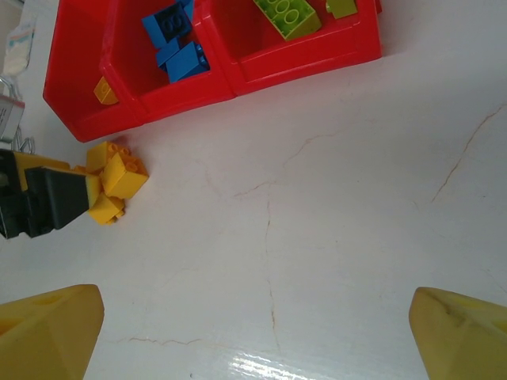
(1) Which direction in the image, down or up, should the blue lego at (188, 62) be moved toward the yellow lego at (123, 176)?
(A) up
(B) down
Solution: (B)
(2) Is the yellow lego at (123, 176) wider than 6 cm across?
(A) Yes
(B) No
Solution: (B)
(3) Please state how far the yellow lego at (123, 176) has to travel left/right, up/down and forward/back, in directions relative to the camera, to get to the small blue brick at (171, 47).
(A) 5.2 cm to the left, then 13.3 cm down, then 0.8 cm back
(B) 5.2 cm to the right, then 13.3 cm up, then 0.8 cm back
(C) 5.2 cm to the right, then 13.3 cm down, then 0.8 cm back
(D) 5.2 cm to the left, then 13.3 cm up, then 0.8 cm back
Solution: (B)
